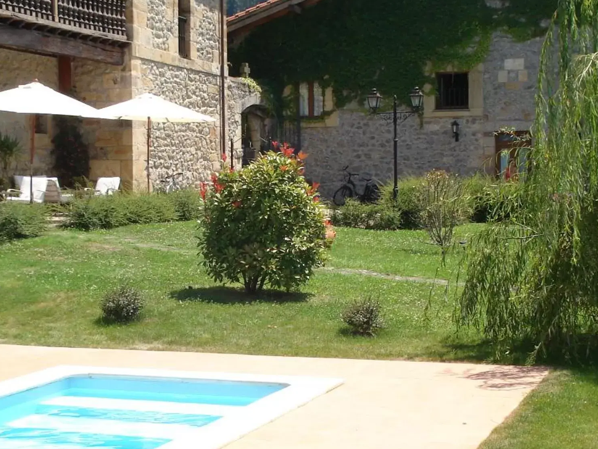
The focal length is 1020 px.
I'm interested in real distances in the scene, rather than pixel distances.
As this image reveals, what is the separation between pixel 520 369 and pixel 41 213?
31.1 ft

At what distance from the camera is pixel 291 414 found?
22.1 feet

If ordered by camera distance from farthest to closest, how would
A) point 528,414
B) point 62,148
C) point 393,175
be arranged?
point 393,175 > point 62,148 > point 528,414

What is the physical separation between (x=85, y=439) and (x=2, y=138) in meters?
12.7

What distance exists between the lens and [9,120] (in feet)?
63.2

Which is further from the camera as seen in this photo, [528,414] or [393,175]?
[393,175]

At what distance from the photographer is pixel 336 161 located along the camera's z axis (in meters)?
26.2

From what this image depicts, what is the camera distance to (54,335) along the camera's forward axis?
412 inches

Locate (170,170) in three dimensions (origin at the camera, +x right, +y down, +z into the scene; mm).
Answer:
(-2730, -1152, 21952)

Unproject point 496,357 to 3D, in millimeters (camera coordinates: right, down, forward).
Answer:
(1649, 1109, 8473)

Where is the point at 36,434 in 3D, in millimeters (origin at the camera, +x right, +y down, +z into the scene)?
(-1874, 1496, 7281)

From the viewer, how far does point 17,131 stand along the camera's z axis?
19.5 m

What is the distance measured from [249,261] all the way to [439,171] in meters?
8.58

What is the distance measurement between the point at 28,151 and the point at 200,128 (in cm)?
487

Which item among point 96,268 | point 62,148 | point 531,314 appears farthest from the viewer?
point 62,148

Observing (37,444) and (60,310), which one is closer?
(37,444)

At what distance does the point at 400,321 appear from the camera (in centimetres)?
1026

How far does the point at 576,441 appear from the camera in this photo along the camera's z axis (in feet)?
18.8

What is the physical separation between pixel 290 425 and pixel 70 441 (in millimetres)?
1705

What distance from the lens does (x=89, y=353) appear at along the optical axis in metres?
9.58

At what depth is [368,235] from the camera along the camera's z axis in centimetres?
1826

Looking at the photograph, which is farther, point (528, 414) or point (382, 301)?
point (382, 301)

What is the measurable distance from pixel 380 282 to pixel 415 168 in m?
13.0
